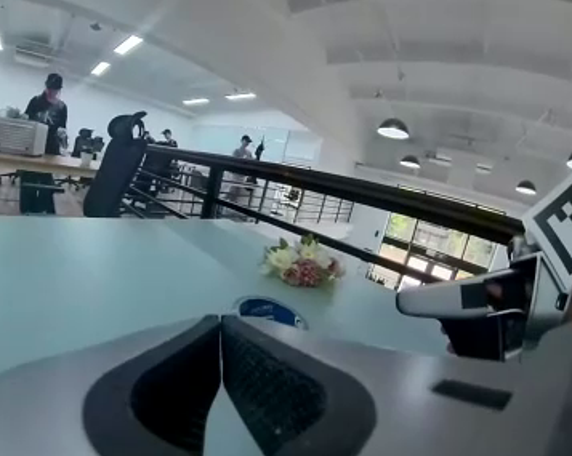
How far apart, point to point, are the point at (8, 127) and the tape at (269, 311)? 2.124 metres
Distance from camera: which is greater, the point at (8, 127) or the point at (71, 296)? the point at (8, 127)
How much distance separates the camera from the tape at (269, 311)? 0.314 metres
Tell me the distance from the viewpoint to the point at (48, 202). 0.936 metres
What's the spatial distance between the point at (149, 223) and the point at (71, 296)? 0.398 metres
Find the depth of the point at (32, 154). 1.082 metres
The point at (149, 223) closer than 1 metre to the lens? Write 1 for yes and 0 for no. 1
